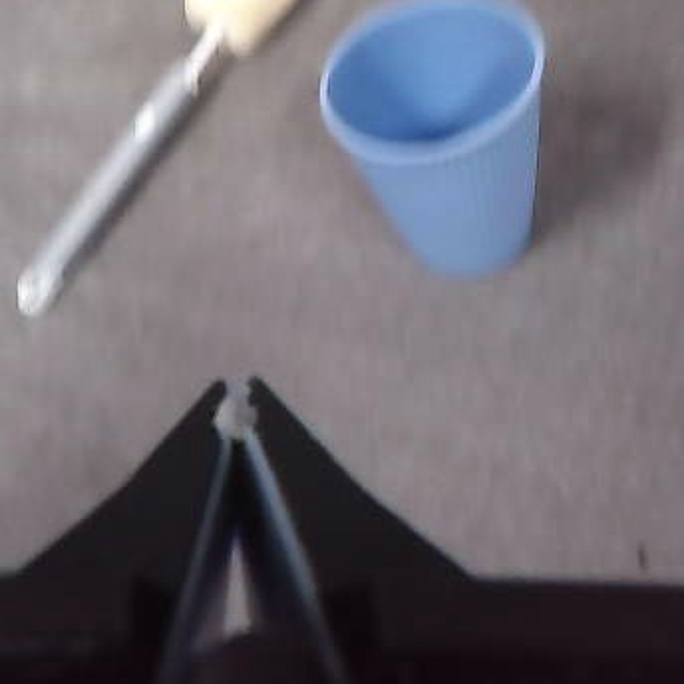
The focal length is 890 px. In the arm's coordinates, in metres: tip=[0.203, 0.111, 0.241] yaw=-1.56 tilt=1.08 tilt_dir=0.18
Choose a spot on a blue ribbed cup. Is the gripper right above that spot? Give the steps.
Blue ribbed cup: pixel (432, 78)
Going straight down, the gripper lands: below the picture
Error right in the picture: about 0.038 m
Error up in the picture: about 0.227 m
Picture right, in the arm's axes = (cos(yaw), sin(yaw)) = (cos(-1.56), sin(-1.56)) = (0.011, -1.000)
Picture up, in the arm's axes = (-sin(yaw), cos(yaw)) = (1.000, 0.011)
Move = error right * picture right + error up * picture up = 0.038 * (0.011, -1.000) + 0.227 * (1.000, 0.011) = (0.227, -0.036) m
Target = tip + move = (0.203, 0.111) + (0.227, -0.036) = (0.430, 0.075) m
Length of the move = sqrt(0.227^2 + (-0.036)^2) = 0.230 m
Lined up (within 0.02 m)? 0.230 >= 0.02, so no
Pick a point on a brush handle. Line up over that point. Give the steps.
Brush handle: pixel (171, 98)
Going straight down, the gripper lands: below the picture
Error right in the picture: about -0.104 m
Error up in the picture: about 0.314 m
Picture right, in the arm's axes = (cos(yaw), sin(yaw)) = (cos(-1.56), sin(-1.56)) = (0.011, -1.000)
Picture up, in the arm's axes = (-sin(yaw), cos(yaw)) = (1.000, 0.011)
Move = error right * picture right + error up * picture up = -0.104 * (0.011, -1.000) + 0.314 * (1.000, 0.011) = (0.313, 0.107) m
Target = tip + move = (0.203, 0.111) + (0.313, 0.107) = (0.516, 0.218) m
Length of the move = sqrt(0.313^2 + 0.107^2) = 0.331 m
Lined up before moving (within 0.02 m)? 0.331 >= 0.02, so no
